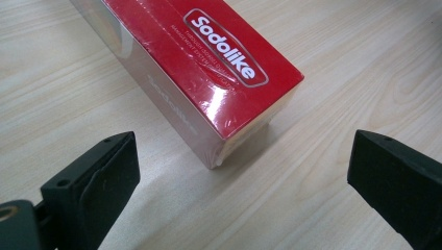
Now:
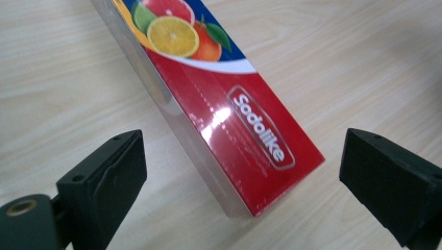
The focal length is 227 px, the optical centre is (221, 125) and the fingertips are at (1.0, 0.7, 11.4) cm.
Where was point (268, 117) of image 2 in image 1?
[233, 36]
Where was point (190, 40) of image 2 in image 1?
out of view
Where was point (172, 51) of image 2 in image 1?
out of view
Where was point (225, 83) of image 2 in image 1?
[181, 7]
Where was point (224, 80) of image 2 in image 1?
[180, 4]
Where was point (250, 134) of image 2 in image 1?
[213, 54]
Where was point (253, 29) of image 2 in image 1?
out of view
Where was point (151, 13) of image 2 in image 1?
out of view
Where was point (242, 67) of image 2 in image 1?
out of view
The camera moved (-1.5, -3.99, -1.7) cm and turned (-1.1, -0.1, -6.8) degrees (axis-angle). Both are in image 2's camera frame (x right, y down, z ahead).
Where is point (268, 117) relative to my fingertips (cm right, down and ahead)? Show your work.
Same point in image 1: (233, 36)
Lens distortion: small
Corrected for the turn = (233, 36) rotated by (1.1, 0.1, 6.8) degrees = (244, 33)
Shift in y = 33 - 117 = -84 px
Pixels from centre = 33 - 125 = -92 px
Depth = (focal length * move down - pixels from centre * move ahead) / shift = (227 * (-3.99) - (-92) * (-1.7)) / (-84) = (-905.73 - 156.4) / (-84) = -1062.13 / (-84) = 12.6 cm
Right of the camera = (x - centre x) * depth / focal length = (268 - 221) * 12.6 / 227 = 2.6 cm
Down from the camera = (y - centre y) * depth / focal length = (117 - 125) * 12.6 / 227 = -0.4 cm
From the fingertips = (right, down, depth) - fingertips = (2.6, -0.4, 12.6) - (1.0, 0.7, 11.4) = (1.6, -1.1, 1.2) cm
Would closing now pinch that exact spot? no
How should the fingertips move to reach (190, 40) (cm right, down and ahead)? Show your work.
Same point in image 1: out of view, so can't triangulate
Estimated depth ≈ 13.5 cm
Right of the camera = (x - centre x) * depth / focal length = (190 - 221) * 13.5 / 227 = -1.8 cm
Down from the camera = (y - centre y) * depth / focal length = (40 - 125) * 13.5 / 227 = -5.1 cm
From the fingertips = (right, down, depth) - fingertips = (-1.8, -5.1, 13.5) - (1.0, 0.7, 11.4) = (-2.8, -5.8, 2.1) cm
Would closing now pinch that exact spot? no
